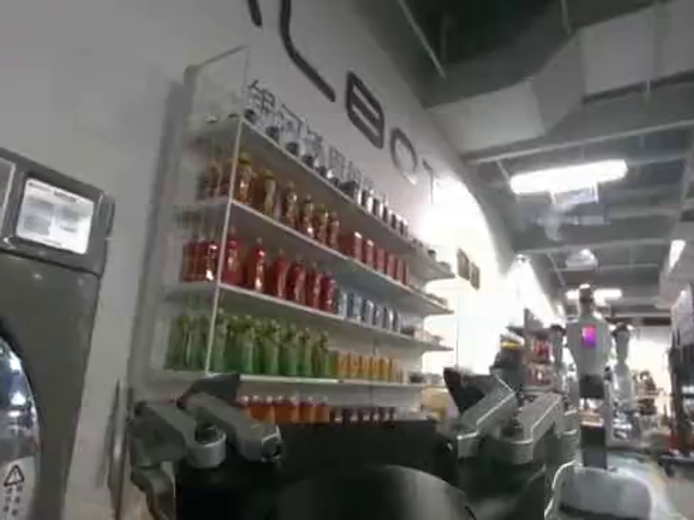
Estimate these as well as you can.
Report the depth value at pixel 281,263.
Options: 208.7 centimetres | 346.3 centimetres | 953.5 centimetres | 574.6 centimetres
208.7 centimetres
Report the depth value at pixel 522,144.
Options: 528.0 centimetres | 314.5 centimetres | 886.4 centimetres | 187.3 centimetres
528.0 centimetres
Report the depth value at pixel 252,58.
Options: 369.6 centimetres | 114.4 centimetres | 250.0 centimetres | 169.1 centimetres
250.0 centimetres
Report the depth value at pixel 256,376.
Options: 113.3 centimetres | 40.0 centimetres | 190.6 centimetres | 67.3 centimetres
190.6 centimetres
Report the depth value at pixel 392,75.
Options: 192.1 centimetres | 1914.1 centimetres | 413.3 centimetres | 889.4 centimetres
413.3 centimetres
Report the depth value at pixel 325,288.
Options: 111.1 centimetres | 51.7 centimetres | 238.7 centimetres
238.7 centimetres
